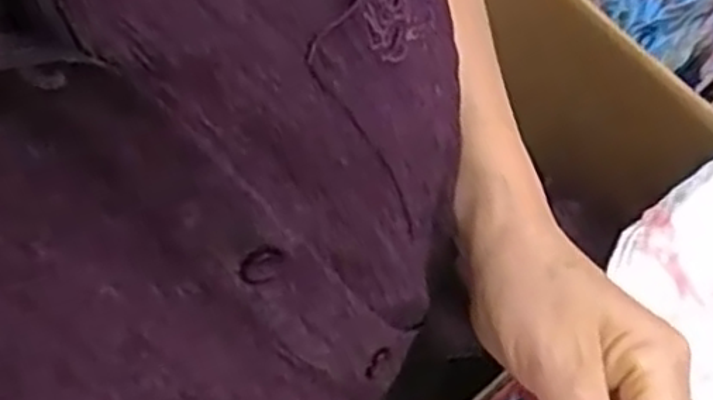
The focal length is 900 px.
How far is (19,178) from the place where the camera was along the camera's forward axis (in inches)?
8.81

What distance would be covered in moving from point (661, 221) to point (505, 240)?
0.444ft

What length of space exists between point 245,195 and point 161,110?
35 millimetres

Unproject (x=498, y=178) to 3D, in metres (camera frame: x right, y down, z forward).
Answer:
(0.058, -0.009, 0.357)

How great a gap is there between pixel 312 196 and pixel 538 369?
0.104 m

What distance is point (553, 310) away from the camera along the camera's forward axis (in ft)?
1.024

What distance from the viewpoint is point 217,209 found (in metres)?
0.252

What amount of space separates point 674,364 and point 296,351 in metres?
0.131

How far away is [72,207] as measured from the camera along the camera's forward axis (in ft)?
0.763

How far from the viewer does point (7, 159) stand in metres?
0.221

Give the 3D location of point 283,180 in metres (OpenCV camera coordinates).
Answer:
(-0.020, -0.005, 0.266)

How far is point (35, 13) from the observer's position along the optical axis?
212 millimetres

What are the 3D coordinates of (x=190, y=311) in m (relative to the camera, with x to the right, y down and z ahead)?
(-0.046, 0.032, 0.264)

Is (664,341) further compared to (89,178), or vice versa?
(664,341)

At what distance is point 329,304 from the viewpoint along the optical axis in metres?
0.296

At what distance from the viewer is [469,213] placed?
35.9 cm

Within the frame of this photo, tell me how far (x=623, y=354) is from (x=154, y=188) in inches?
6.63

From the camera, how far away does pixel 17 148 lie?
22.1cm

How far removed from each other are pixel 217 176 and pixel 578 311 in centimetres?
13.9
